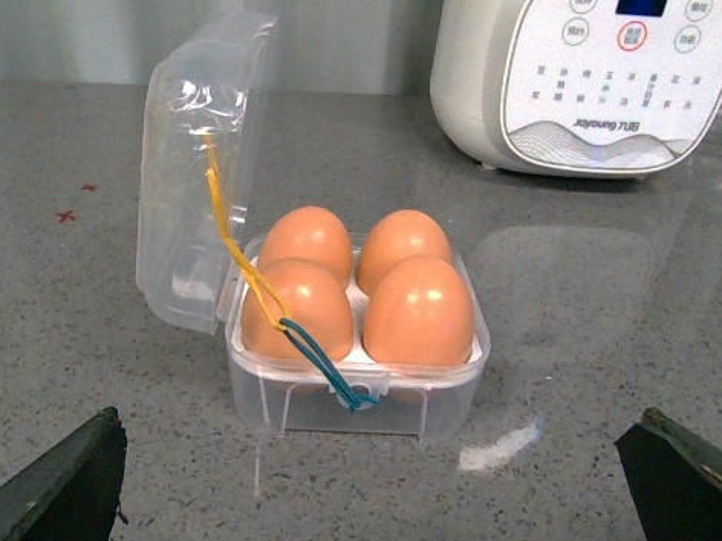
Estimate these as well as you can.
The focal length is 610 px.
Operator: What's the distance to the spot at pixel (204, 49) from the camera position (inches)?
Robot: ~6.8 in.
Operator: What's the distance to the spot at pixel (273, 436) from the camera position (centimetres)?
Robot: ~23.2 cm.
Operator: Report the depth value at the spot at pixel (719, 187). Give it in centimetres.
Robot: ~51.8 cm.
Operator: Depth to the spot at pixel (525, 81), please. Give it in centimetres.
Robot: ~42.9 cm.
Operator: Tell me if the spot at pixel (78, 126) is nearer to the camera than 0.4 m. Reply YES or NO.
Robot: NO.
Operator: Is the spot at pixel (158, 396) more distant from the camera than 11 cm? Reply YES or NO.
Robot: YES.
